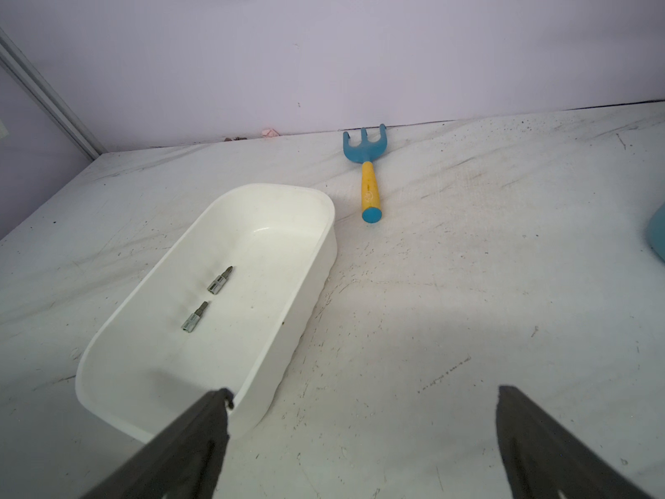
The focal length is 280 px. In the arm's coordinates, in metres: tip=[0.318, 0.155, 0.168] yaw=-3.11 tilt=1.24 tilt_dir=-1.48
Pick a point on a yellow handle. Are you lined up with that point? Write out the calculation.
Yellow handle: pixel (370, 194)
Where the gripper would land if lowered vertically: (396, 474)
Gap right in the picture: about -0.008 m
Gap up in the picture: about 0.265 m
Picture right, in the arm's axes = (cos(yaw), sin(yaw)) = (cos(-3.11), sin(-3.11)) = (-1.000, -0.032)
Picture up, in the arm's axes = (-sin(yaw), cos(yaw)) = (0.032, -1.000)
Move = gap right * picture right + gap up * picture up = -0.008 * (-1.000, -0.032) + 0.265 * (0.032, -1.000) = (0.016, -0.265) m
Target = tip + move = (0.318, 0.155) + (0.016, -0.265) = (0.334, -0.110) m
Distance to move = sqrt(0.016^2 + (-0.265)^2) = 0.265 m
Lined up (within 0.02 m)? 0.265 >= 0.02, so no
